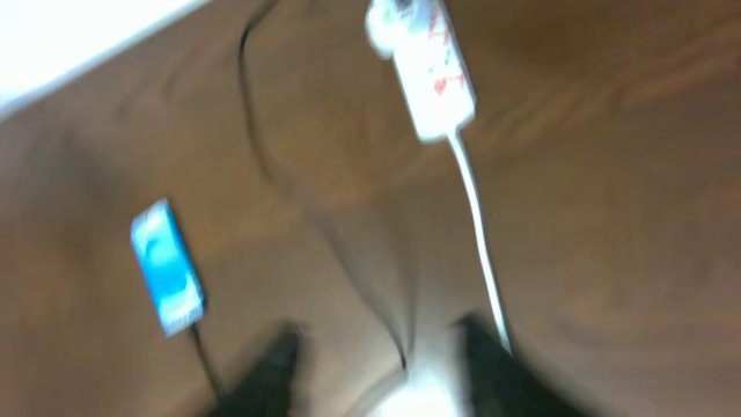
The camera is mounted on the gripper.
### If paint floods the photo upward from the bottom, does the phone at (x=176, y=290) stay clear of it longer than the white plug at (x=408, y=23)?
no

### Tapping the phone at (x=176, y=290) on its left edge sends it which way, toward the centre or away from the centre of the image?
toward the centre

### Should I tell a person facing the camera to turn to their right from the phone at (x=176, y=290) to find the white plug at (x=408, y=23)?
no

